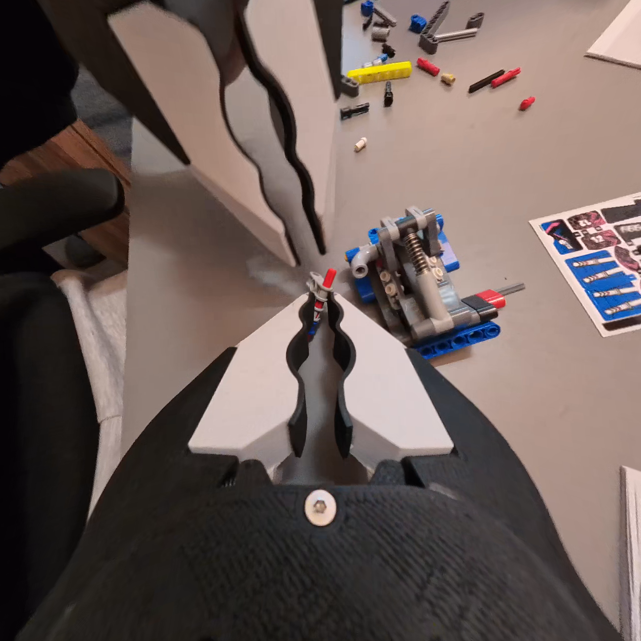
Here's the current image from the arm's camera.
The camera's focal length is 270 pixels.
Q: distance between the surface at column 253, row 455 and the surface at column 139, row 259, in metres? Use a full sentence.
The straight-line distance between the surface at column 253, row 455 and the surface at column 139, row 259 is 0.199 metres.
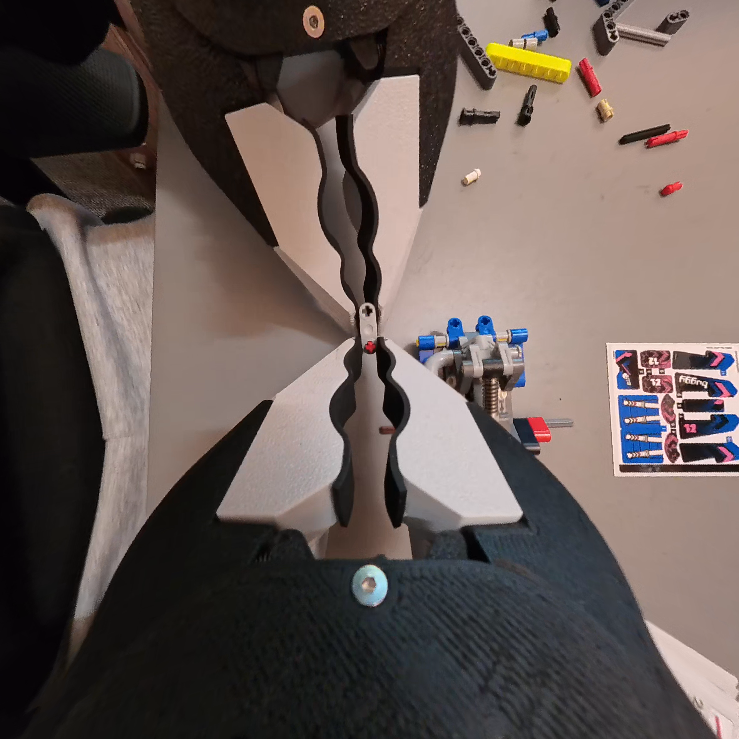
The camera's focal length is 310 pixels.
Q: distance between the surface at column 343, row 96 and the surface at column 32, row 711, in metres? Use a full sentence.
The straight-line distance between the surface at column 343, row 96 and the surface at column 32, row 711 is 0.380 metres.
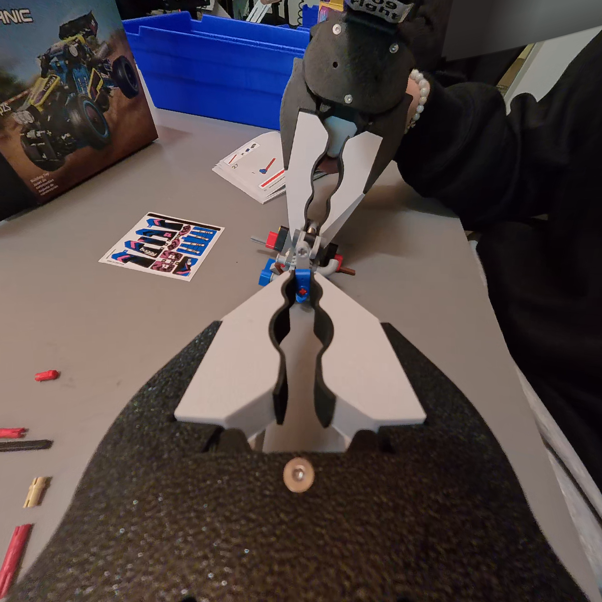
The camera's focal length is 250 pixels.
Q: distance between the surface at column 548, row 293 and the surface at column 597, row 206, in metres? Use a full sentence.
The straight-line distance between the surface at column 548, row 293 and the surface at column 597, row 206 is 0.088 metres.
